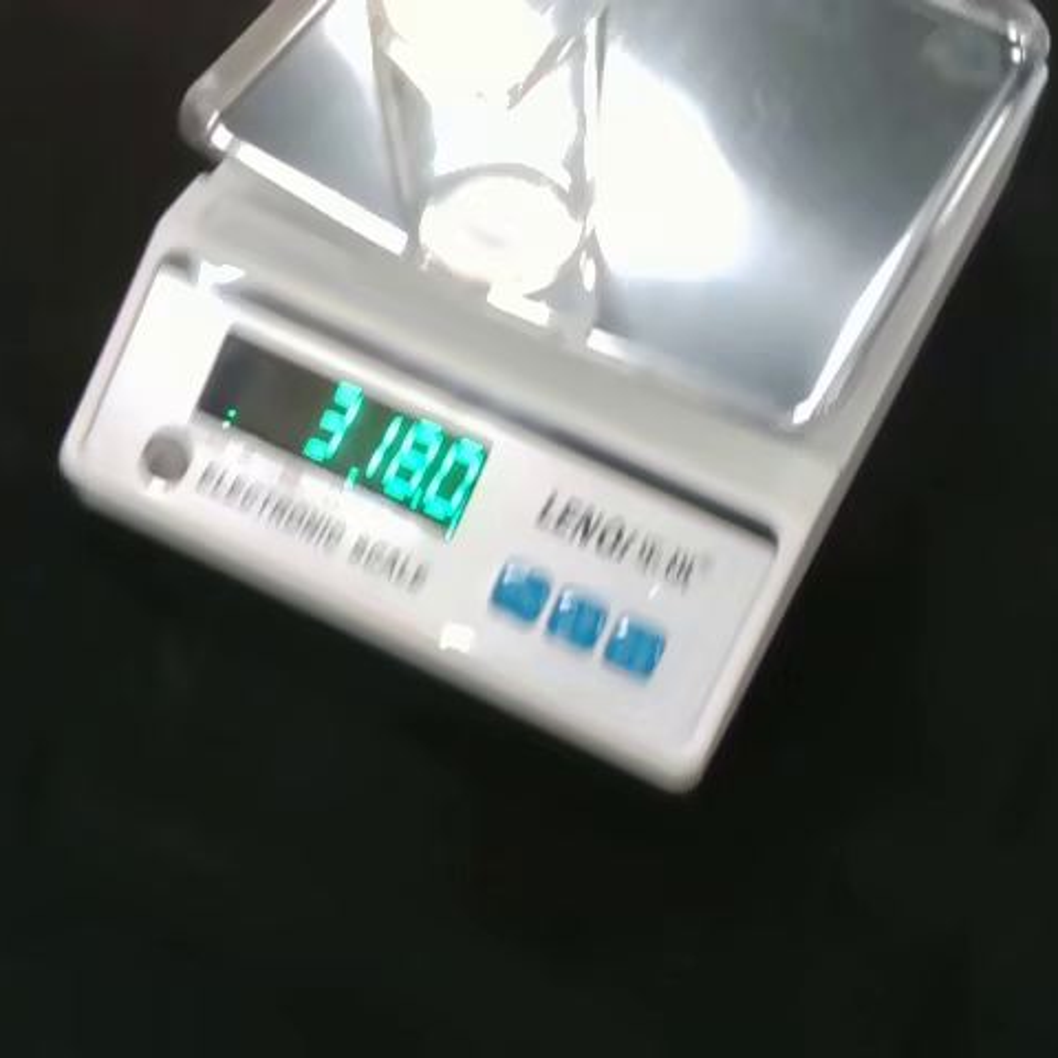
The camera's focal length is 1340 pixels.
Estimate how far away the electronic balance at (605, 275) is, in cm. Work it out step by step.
True span ≈ 19.3 cm
Edges: (201, 75), (882, 413)
Span in pixels = √((882 − 201)² + (413 − 75)²) = 760 px
Distance from the camera = focal length × true span / span in pixels = 1340 × 19.3 / 760 = 34.0 cm
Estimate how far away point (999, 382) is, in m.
0.416
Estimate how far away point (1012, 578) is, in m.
0.387
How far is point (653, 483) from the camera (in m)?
0.333
